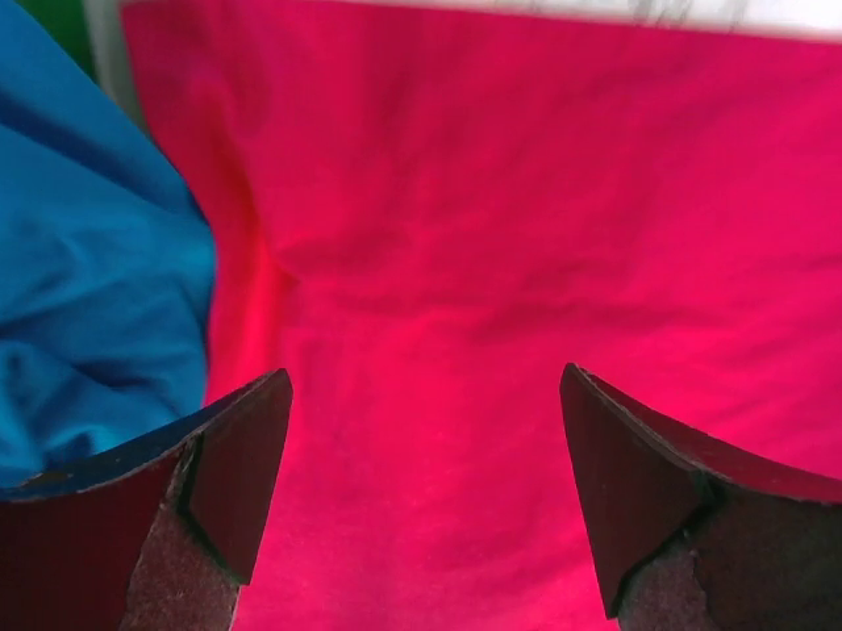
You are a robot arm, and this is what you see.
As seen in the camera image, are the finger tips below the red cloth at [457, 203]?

Yes.

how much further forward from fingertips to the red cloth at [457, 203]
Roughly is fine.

0.10 m more.

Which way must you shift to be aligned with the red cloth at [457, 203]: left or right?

Right, that's it.

